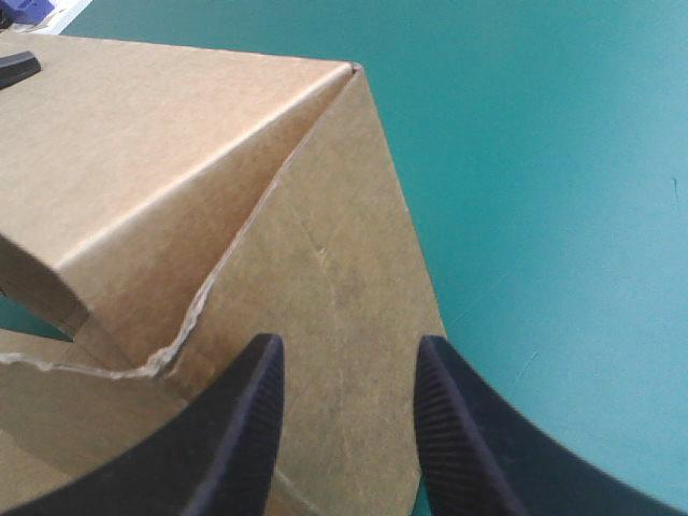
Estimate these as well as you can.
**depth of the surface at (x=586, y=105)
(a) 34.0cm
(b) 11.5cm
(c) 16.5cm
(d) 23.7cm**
a

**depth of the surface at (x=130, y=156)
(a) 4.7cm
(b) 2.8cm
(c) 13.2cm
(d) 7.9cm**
c

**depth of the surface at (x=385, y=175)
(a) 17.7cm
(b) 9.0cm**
a

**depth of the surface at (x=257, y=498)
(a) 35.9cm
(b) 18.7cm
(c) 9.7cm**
c

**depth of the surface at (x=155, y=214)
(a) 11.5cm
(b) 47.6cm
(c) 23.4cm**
a

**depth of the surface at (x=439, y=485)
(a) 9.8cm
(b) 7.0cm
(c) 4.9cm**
a

